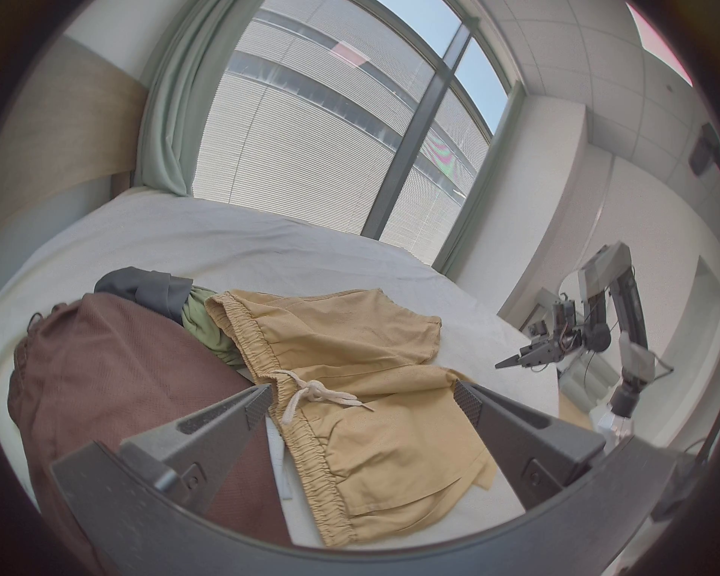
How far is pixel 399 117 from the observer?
1.185 metres

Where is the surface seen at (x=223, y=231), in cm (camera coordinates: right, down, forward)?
(-42.9, -18.0, 52.4)

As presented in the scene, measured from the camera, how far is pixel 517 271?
1.645 metres

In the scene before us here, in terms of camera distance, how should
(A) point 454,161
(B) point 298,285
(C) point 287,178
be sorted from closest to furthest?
(B) point 298,285 → (C) point 287,178 → (A) point 454,161

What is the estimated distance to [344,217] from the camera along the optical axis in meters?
1.447

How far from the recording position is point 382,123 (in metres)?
1.160

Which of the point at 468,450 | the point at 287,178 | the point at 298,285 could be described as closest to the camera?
the point at 468,450

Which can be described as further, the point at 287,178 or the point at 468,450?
the point at 287,178

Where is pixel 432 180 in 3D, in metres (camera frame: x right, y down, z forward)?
(0.659, -0.980, 1.571)

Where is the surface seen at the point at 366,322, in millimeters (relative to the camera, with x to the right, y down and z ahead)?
(14, 74, 413)

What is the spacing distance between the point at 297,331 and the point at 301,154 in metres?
1.201

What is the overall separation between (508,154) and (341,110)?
1.857 meters

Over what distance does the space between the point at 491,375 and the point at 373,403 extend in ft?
1.243

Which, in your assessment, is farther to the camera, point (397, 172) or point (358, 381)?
point (397, 172)

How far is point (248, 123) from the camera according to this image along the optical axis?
746mm

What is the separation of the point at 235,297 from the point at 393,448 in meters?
0.266

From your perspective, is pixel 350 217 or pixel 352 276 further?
pixel 350 217

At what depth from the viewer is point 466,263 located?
2.035 meters

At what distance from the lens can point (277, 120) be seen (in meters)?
0.822

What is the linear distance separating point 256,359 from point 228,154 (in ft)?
3.742

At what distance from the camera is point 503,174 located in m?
1.622

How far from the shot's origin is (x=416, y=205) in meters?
1.641

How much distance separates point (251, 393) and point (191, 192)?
45.65 inches
